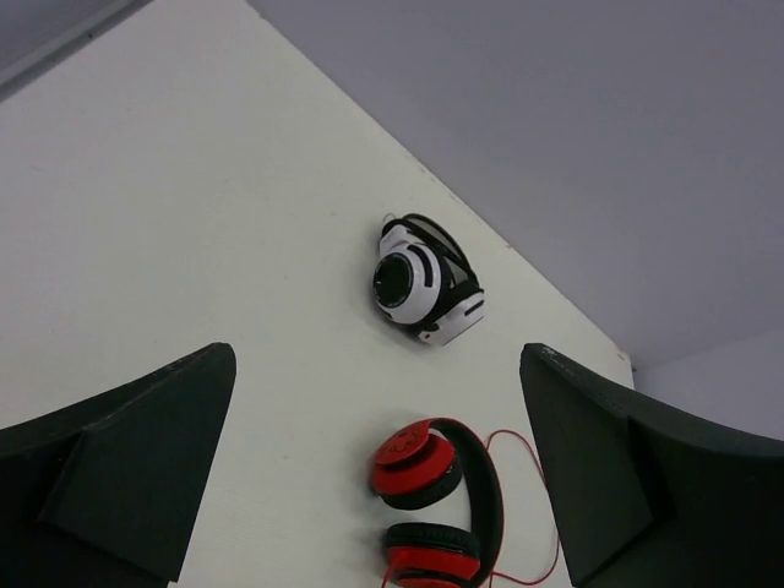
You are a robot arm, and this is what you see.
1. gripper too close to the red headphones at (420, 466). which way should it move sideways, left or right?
left
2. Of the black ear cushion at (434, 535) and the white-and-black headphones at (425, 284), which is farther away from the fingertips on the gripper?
white-and-black headphones
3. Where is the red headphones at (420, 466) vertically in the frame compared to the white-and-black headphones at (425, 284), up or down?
down
